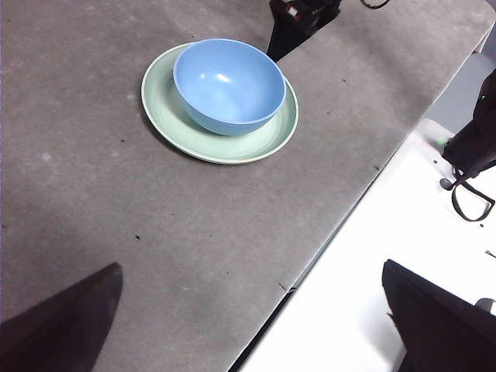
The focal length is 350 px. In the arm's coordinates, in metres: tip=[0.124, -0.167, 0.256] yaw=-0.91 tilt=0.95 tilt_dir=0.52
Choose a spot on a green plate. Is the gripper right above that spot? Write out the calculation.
Green plate: at (166, 112)
Spot straight below the gripper: (207, 361)
Gap right in the image ≈ -0.071 m
Gap up in the image ≈ 0.274 m
Image right, in the arm's axes = (cos(yaw), sin(yaw)) = (cos(-0.91), sin(-0.91)) = (0.614, -0.790)
Image up, in the arm's axes = (-sin(yaw), cos(yaw)) = (0.790, 0.614)
Move = gap right * image right + gap up * image up = -0.071 * (0.614, -0.790) + 0.274 * (0.790, 0.614) = (0.173, 0.224) m
New position = tip + move = (0.124, -0.167) + (0.173, 0.224) = (0.297, 0.057) m
Length of the move = sqrt(0.173^2 + 0.224^2) = 0.283 m
Lined up (within 0.02 m)? 0.283 >= 0.02, so no
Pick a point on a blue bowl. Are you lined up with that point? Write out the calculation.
Blue bowl: at (231, 87)
Spot straight below the gripper: (207, 361)
Gap right in the image ≈ 0.008 m
Gap up in the image ≈ 0.333 m
Image right, in the arm's axes = (cos(yaw), sin(yaw)) = (cos(-0.91), sin(-0.91)) = (0.614, -0.790)
Image up, in the arm's axes = (-sin(yaw), cos(yaw)) = (0.790, 0.614)
Move = gap right * image right + gap up * image up = 0.008 * (0.614, -0.790) + 0.333 * (0.790, 0.614) = (0.268, 0.198) m
New position = tip + move = (0.124, -0.167) + (0.268, 0.198) = (0.392, 0.031) m
Length of the move = sqrt(0.268^2 + 0.198^2) = 0.333 m
Lined up (within 0.02 m)? 0.333 >= 0.02, so no
